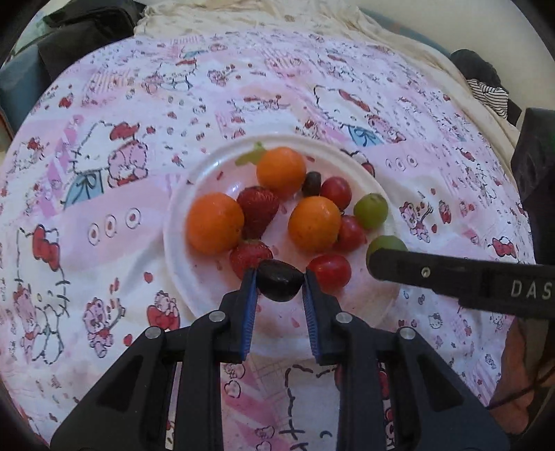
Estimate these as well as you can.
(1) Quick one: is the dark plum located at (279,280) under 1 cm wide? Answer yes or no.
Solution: No
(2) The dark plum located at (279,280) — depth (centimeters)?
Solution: Somewhere near 10.9 cm.
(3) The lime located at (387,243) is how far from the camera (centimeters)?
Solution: Roughly 12.9 cm.
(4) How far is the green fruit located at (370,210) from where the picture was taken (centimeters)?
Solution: The camera is 17.1 cm from the green fruit located at (370,210).
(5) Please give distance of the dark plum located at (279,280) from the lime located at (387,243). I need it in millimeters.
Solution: The distance is about 77 mm.
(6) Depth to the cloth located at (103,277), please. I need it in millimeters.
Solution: Somewhere near 123 mm.
